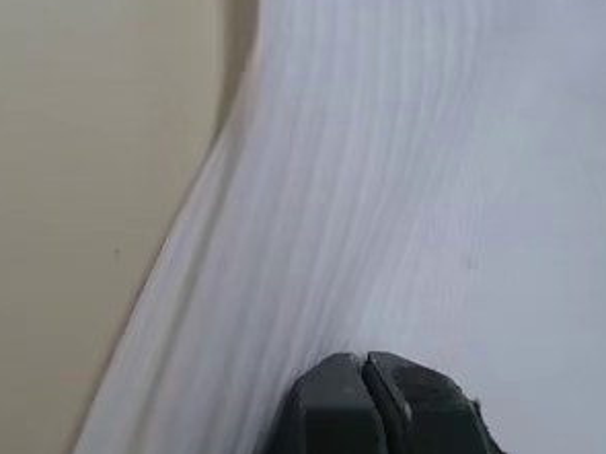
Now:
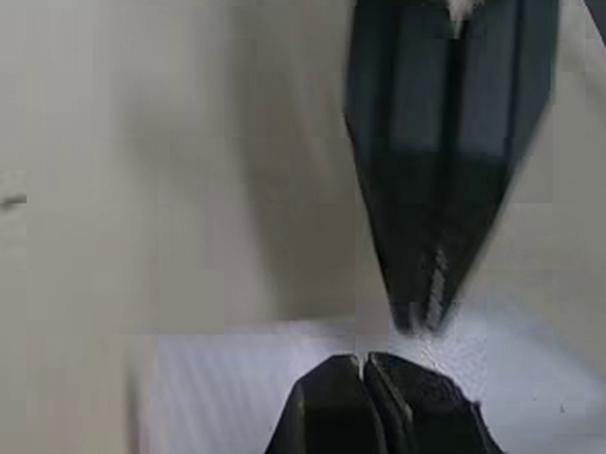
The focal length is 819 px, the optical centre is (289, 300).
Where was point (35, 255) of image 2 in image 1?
out of view
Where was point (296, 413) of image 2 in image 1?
on the gripper
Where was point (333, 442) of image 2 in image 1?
on the gripper
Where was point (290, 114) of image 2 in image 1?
out of view
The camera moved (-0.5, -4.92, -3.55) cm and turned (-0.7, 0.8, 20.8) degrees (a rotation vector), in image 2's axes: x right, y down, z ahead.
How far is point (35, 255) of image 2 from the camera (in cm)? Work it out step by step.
Match in image 1: out of view, so can't triangulate
Depth ~ 17.6 cm
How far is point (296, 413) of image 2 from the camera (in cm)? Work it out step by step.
Match in image 1: it moves with the camera, so can't triangulate
Depth ~ 7.7 cm
